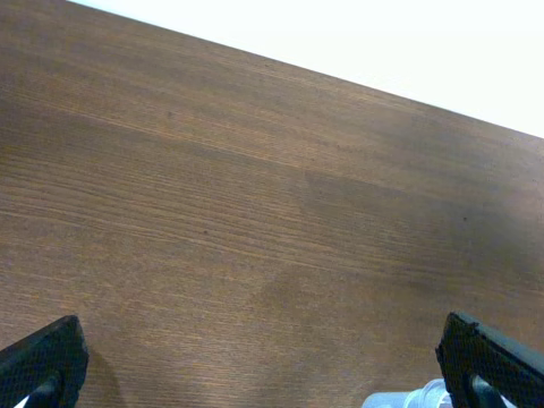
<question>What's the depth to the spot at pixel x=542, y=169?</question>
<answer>512mm</answer>
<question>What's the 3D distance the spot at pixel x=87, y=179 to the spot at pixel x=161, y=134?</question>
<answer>82mm</answer>
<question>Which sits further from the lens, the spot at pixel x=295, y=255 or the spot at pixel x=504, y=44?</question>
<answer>the spot at pixel x=504, y=44</answer>
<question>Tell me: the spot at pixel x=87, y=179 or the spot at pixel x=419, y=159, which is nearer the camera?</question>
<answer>the spot at pixel x=87, y=179</answer>
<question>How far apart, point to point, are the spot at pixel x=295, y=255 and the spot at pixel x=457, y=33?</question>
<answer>307mm</answer>
